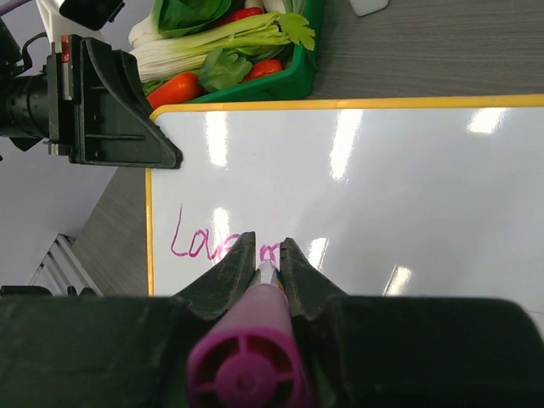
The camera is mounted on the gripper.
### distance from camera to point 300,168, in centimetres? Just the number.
22.1

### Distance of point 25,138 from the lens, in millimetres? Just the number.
309

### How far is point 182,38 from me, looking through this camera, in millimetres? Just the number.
512

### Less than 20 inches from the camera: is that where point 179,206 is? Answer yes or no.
yes

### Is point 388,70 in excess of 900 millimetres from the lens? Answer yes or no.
no

